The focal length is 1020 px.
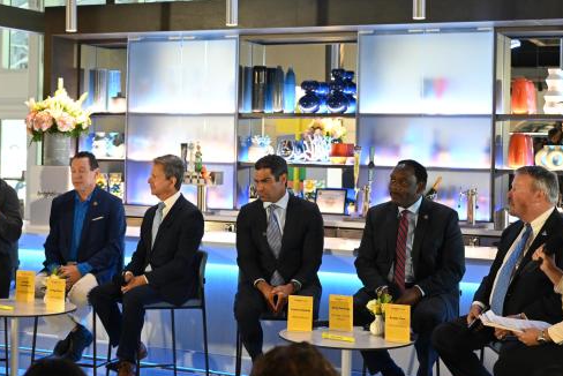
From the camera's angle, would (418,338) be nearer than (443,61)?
Yes

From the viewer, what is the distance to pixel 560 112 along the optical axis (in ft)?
23.1

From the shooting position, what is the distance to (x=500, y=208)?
7.28 meters

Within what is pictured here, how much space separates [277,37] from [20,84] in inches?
256

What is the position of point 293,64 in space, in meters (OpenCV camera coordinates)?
(0.09, -0.97, 7.97)

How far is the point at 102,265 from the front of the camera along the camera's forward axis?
5.79m

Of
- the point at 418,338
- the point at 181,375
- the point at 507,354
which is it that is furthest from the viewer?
the point at 181,375

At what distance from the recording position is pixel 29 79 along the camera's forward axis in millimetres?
13056

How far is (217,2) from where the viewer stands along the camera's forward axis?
308 inches

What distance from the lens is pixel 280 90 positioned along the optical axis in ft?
25.9

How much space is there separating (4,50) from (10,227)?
804 centimetres

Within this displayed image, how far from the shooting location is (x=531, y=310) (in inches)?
180

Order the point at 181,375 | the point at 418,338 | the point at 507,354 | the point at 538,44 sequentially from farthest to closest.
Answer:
the point at 538,44, the point at 181,375, the point at 418,338, the point at 507,354

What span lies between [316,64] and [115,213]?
105 inches

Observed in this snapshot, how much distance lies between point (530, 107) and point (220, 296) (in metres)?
2.59

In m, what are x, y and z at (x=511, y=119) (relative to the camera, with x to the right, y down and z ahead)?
(1.62, -0.49, 7.28)

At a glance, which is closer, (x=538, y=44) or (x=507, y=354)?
(x=507, y=354)

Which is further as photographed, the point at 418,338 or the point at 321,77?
the point at 321,77

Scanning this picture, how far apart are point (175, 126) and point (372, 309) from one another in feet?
13.5

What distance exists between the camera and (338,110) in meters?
7.66

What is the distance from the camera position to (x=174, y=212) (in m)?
5.67

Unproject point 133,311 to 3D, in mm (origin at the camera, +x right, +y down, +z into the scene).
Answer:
(-795, 664, 5496)

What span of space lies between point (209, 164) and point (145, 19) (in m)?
1.26
